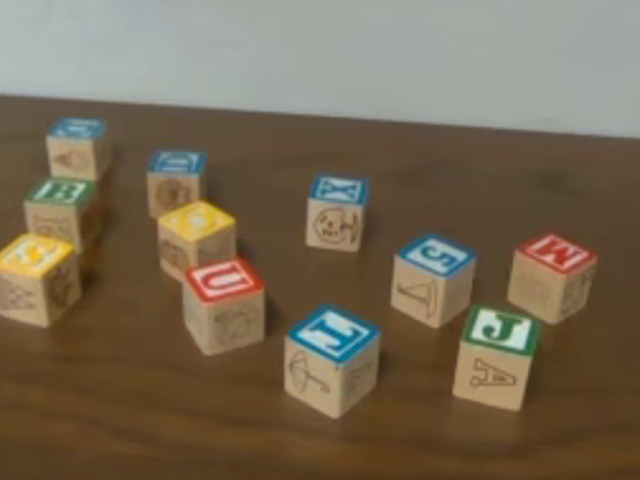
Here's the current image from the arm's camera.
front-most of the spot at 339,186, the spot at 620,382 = the spot at 620,382
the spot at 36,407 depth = 347 mm
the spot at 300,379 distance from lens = 351 mm
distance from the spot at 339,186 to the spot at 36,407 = 198 mm
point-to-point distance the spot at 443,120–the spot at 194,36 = 194 mm
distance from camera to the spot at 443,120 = 619 mm
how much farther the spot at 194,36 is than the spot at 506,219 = 108 mm
